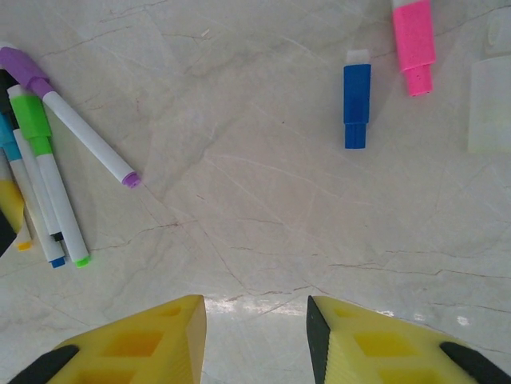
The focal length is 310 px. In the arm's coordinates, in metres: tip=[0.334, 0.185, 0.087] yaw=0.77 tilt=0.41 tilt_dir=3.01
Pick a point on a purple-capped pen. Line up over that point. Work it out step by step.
Purple-capped pen: pixel (14, 60)
Spot straight below the gripper: (292, 240)
Error right in the picture ≈ -0.156 m
Error up in the picture ≈ 0.099 m
Picture right, in the arm's axes = (cos(yaw), sin(yaw)) = (cos(0.77), sin(0.77)) = (0.718, 0.696)
Picture up, in the arm's axes = (-sin(yaw), cos(yaw)) = (-0.696, 0.718)
Move = error right × picture right + error up × picture up = -0.156 × (0.718, 0.696) + 0.099 × (-0.696, 0.718) = (-0.181, -0.037) m
New position = tip + move = (0.334, 0.185) + (-0.181, -0.037) = (0.153, 0.148) m
Distance to move = √((-0.181)² + (-0.037)²) = 0.185 m
Lined up to begin with (within 0.02 m)? 0.185 ≥ 0.02, so no
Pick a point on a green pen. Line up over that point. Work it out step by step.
Green pen: pixel (27, 106)
Spot straight below the gripper: (292, 240)
Error right in the picture ≈ -0.155 m
Error up in the picture ≈ 0.075 m
Picture right, in the arm's axes = (cos(yaw), sin(yaw)) = (cos(0.77), sin(0.77)) = (0.718, 0.696)
Picture up, in the arm's axes = (-sin(yaw), cos(yaw)) = (-0.696, 0.718)
Move = error right × picture right + error up × picture up = -0.155 × (0.718, 0.696) + 0.075 × (-0.696, 0.718) = (-0.163, -0.054) m
New position = tip + move = (0.334, 0.185) + (-0.163, -0.054) = (0.171, 0.131) m
Distance to move = √((-0.163)² + (-0.054)²) = 0.172 m
Lined up to begin with (within 0.02 m)? 0.172 ≥ 0.02, so no
